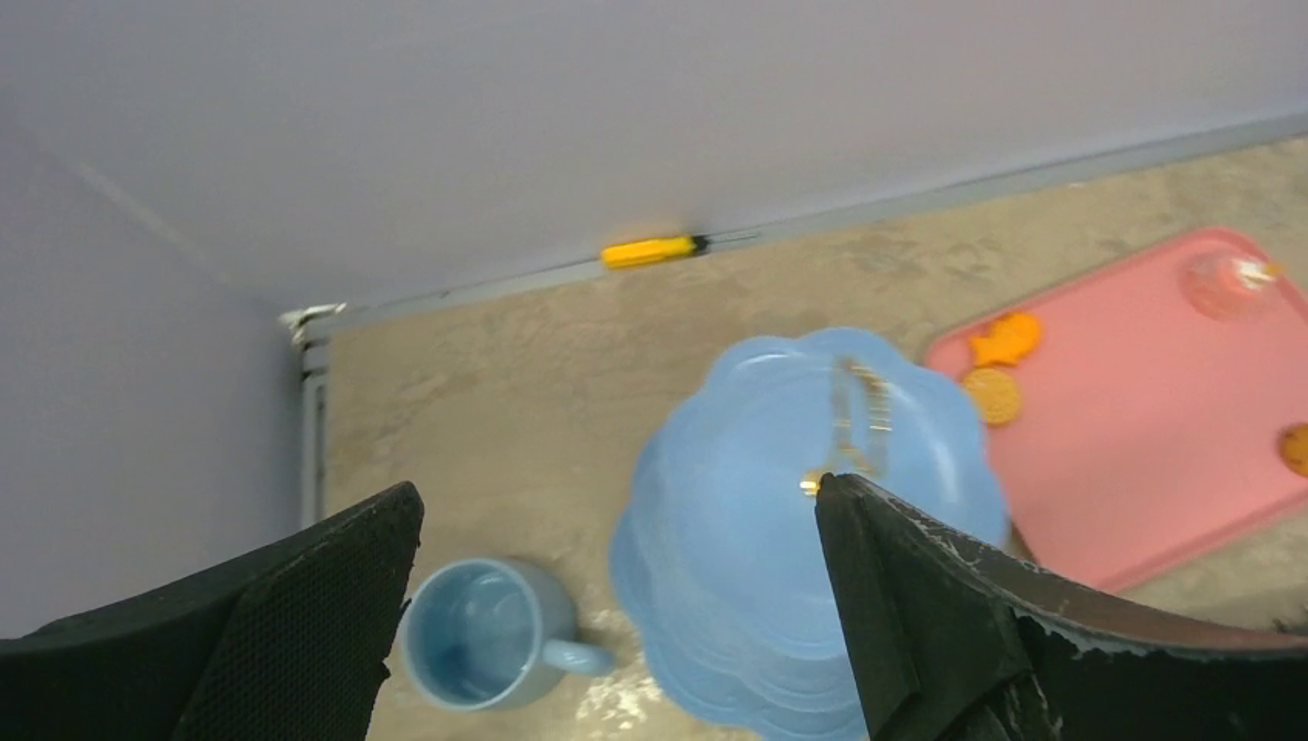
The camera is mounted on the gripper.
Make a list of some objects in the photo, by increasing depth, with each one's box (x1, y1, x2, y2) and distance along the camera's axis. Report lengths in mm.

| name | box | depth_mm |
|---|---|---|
| gold chain | [801, 357, 892, 497] | 318 |
| blue mug | [399, 559, 614, 712] | 481 |
| pink tray | [925, 228, 1308, 591] | 504 |
| clear plastic cup | [1180, 250, 1277, 321] | 518 |
| round yellow cracker | [961, 367, 1023, 426] | 519 |
| orange fish toy | [969, 312, 1043, 367] | 532 |
| yellow screwdriver | [600, 233, 760, 269] | 612 |

